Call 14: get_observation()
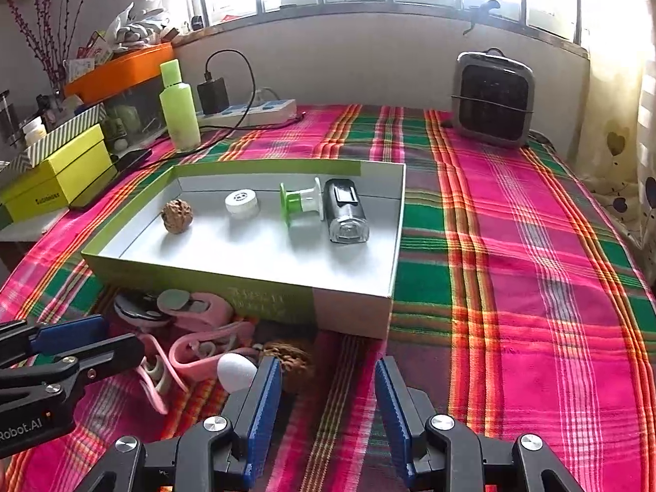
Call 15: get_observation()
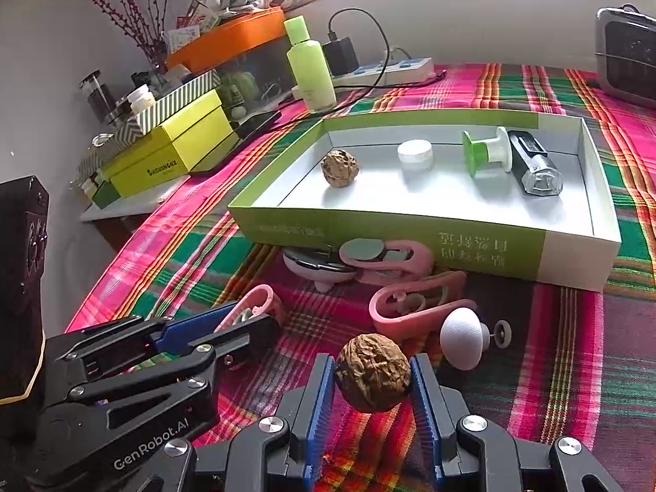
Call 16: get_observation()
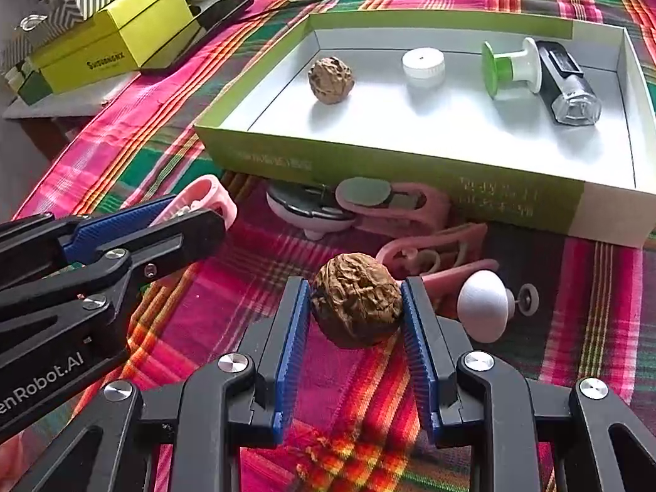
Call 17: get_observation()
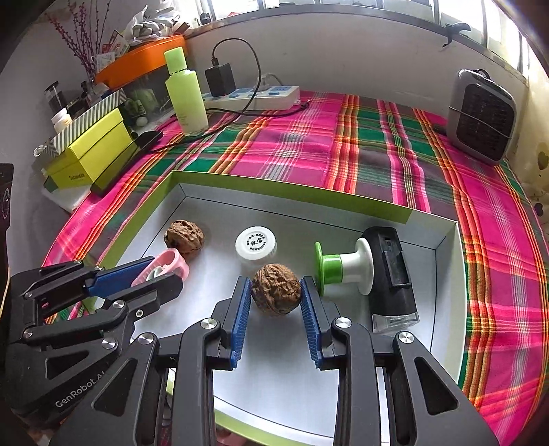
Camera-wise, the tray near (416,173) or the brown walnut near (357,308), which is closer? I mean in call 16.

The brown walnut.

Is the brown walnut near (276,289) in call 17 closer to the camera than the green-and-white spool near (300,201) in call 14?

Yes.

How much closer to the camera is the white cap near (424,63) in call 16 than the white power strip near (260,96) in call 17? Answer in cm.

8.4 cm.

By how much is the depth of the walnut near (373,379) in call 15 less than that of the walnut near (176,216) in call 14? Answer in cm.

12.7 cm.

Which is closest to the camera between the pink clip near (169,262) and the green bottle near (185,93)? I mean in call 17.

The pink clip.

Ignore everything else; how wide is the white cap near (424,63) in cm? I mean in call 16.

2.6 cm.

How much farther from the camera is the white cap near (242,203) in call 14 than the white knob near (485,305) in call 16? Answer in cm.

11.3 cm.

